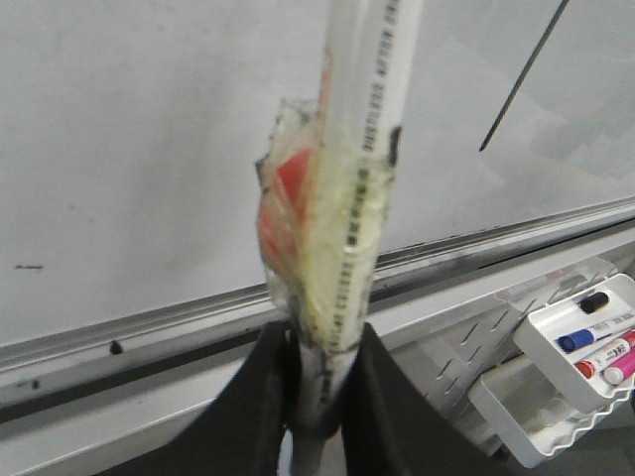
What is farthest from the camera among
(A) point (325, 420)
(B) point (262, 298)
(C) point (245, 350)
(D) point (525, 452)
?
(D) point (525, 452)

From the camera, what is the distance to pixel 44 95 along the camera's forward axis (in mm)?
92

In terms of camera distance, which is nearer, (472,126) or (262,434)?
(262,434)

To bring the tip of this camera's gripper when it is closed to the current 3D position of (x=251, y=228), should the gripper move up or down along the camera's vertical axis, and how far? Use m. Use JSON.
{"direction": "up", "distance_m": 0.030}

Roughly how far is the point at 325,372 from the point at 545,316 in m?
0.410

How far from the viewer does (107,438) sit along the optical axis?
0.167m

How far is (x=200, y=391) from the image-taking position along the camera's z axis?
0.189 m

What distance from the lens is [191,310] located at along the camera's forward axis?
15.5cm

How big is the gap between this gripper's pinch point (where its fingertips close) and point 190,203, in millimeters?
51

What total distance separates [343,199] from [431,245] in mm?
150

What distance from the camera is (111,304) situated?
13.5cm

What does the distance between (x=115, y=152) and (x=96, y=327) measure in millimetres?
57

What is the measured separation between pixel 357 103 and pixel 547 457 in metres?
0.455

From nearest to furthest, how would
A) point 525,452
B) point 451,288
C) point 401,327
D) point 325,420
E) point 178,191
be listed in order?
1. point 325,420
2. point 178,191
3. point 401,327
4. point 451,288
5. point 525,452

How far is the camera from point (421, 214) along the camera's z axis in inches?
7.92

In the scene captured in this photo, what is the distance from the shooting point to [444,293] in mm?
284

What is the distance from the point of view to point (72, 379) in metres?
0.138

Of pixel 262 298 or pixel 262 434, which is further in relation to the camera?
pixel 262 298

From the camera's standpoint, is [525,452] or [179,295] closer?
[179,295]

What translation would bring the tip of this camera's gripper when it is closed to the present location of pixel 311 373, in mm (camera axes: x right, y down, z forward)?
(-1, -3, -22)

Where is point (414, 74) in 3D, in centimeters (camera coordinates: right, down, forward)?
(2.9, -4.3, 14.6)

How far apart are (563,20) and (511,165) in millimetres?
65

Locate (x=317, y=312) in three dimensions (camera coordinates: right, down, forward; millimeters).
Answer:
(0, 18, 91)

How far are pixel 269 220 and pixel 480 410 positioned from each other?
44.0 centimetres

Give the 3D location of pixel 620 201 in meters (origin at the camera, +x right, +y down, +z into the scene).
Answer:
(0.215, -0.012, 0.352)

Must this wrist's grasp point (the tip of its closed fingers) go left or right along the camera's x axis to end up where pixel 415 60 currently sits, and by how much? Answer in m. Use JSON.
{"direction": "right", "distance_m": 0.029}

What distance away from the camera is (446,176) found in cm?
19.3
